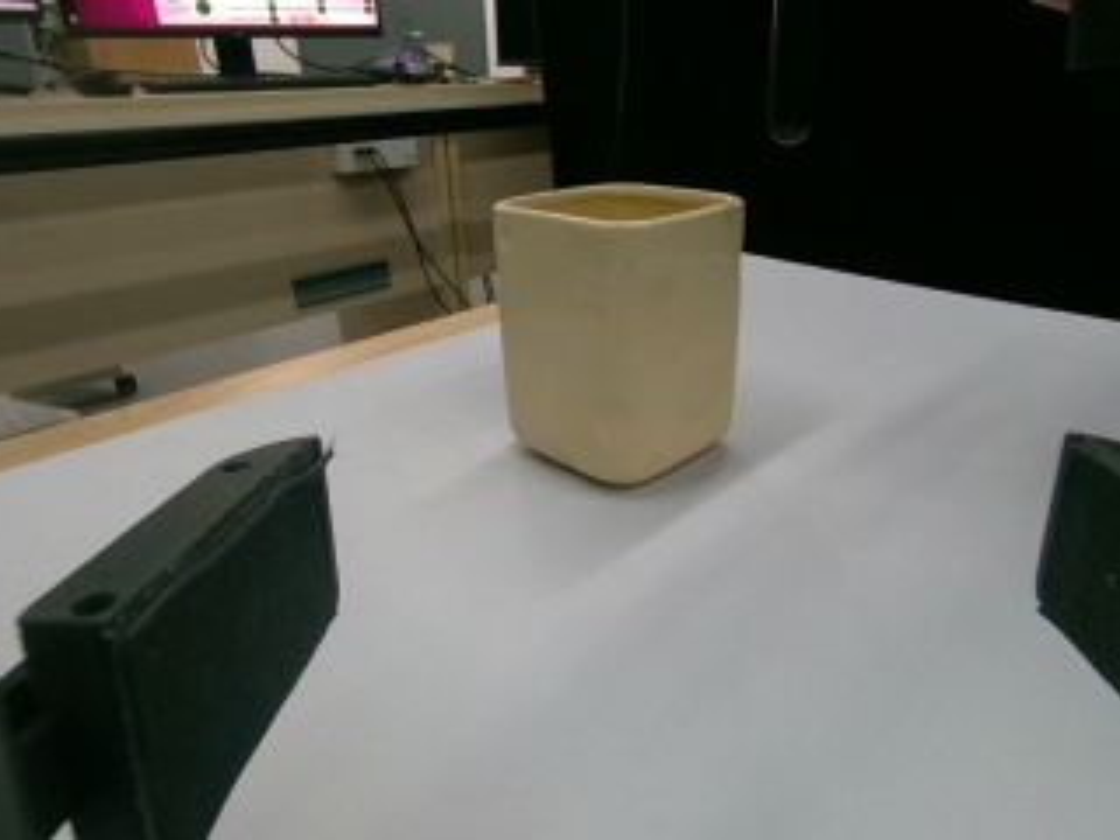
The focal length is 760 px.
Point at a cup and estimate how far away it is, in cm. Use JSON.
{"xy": [614, 253], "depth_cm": 26.6}
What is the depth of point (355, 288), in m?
1.532
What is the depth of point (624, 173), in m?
1.276
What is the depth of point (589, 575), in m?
0.263
